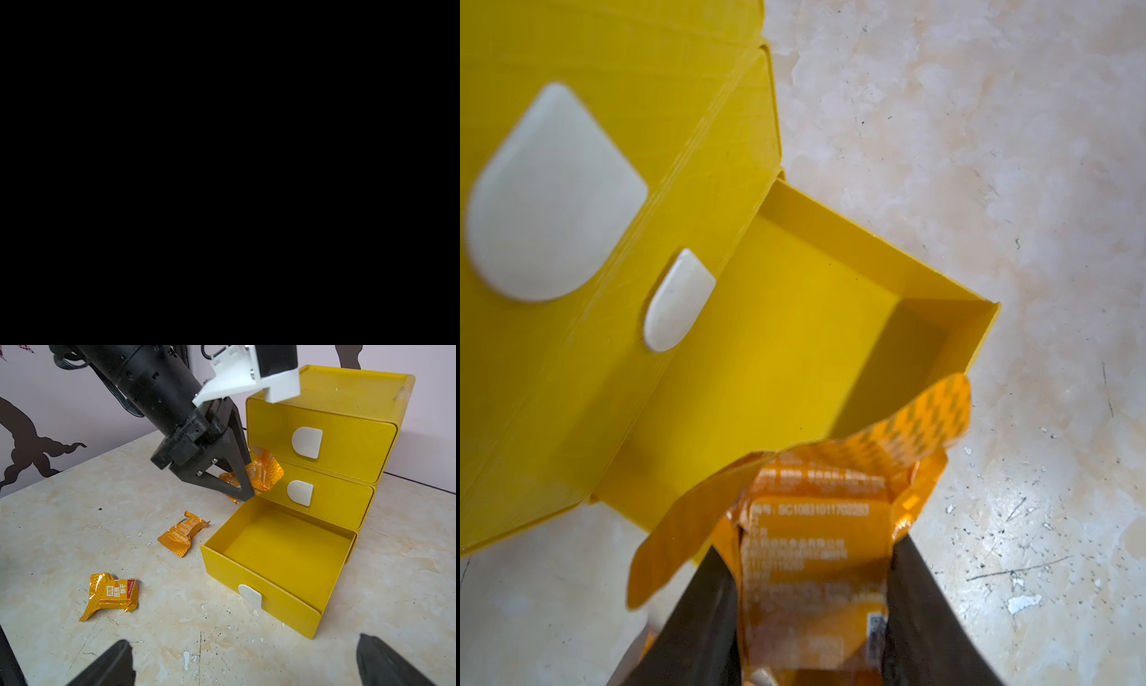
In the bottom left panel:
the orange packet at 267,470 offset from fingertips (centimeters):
right: 2, then up: 2, then forward: 19
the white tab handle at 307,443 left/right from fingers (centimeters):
right: 7
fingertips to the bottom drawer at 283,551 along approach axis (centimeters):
29
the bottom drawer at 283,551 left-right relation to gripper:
right
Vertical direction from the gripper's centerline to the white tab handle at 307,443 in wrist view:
up
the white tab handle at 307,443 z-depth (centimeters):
30
